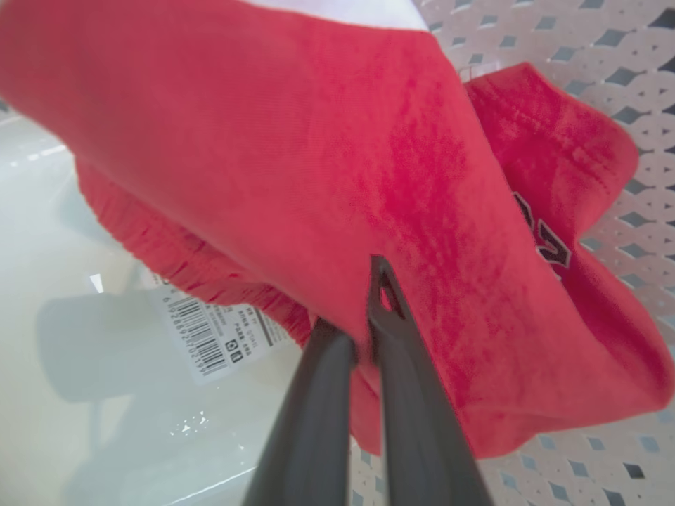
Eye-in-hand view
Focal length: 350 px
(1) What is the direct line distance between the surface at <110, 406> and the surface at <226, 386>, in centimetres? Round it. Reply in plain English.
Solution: 5 cm or so.
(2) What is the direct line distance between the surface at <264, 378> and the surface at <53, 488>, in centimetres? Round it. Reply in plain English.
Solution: 11 cm or so.
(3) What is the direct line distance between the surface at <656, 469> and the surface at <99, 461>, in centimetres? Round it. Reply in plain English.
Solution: 23 cm or so.
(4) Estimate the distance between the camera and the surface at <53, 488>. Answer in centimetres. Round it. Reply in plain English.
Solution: It's 17 cm away.
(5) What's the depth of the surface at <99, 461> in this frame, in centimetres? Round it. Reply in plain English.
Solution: That's 17 cm.
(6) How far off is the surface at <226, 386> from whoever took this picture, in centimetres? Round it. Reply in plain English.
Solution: 17 cm from the camera.
